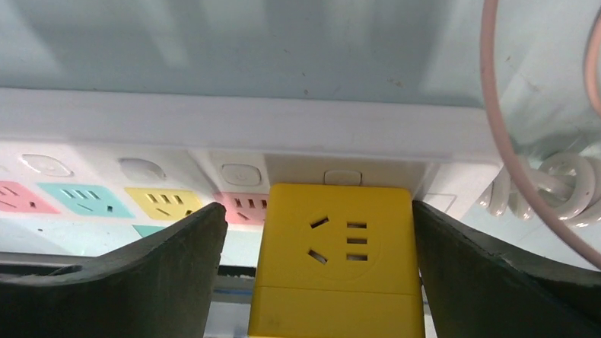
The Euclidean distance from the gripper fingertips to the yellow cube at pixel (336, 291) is 46 mm.
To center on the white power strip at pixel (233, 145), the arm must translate left.
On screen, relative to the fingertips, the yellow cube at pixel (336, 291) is lower.
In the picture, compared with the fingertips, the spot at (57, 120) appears higher.
